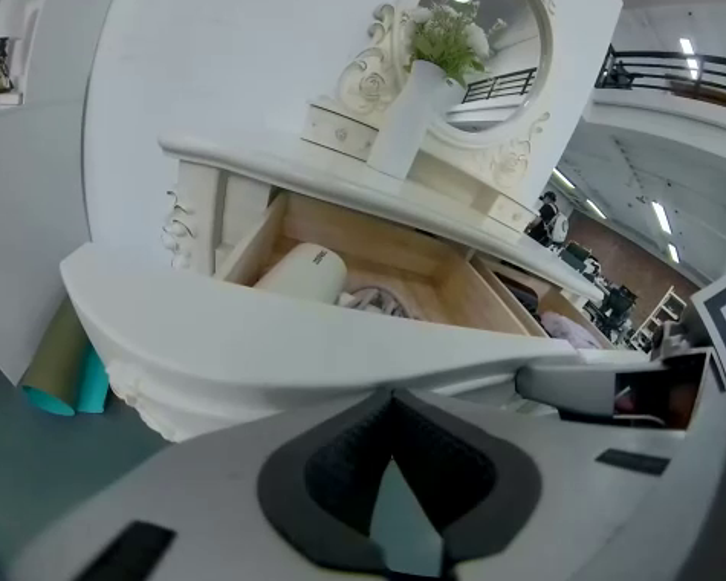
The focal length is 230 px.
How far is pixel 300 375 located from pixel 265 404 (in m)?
0.02

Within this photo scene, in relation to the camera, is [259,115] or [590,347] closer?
[590,347]

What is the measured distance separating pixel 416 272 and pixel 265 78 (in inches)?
24.12

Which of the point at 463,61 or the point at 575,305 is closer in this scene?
the point at 463,61

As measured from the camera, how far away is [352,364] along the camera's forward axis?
11.0cm

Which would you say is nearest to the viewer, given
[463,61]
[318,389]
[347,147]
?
[318,389]

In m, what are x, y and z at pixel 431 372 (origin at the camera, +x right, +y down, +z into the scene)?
(0.036, 0.044, 0.116)

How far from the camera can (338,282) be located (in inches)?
8.34

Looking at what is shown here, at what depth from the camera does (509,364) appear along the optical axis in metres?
0.14

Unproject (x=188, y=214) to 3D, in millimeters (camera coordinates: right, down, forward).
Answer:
(-232, -94, 259)

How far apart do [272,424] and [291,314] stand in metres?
0.05

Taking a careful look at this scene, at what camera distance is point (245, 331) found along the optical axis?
106 mm

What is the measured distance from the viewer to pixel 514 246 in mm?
332

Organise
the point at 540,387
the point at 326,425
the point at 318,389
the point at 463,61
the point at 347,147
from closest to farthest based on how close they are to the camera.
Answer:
the point at 326,425
the point at 318,389
the point at 540,387
the point at 463,61
the point at 347,147

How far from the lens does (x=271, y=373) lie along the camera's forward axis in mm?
99

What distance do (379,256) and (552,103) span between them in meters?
0.79

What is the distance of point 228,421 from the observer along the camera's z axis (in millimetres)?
94

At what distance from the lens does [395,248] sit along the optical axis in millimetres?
380

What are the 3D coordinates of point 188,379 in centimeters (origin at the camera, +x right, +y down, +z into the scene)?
(-7.4, 3.9, 8.5)

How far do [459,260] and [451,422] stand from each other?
33.5 cm

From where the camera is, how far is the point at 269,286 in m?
0.16

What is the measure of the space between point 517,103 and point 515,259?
2.000 feet

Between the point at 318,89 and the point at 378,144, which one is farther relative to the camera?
the point at 318,89
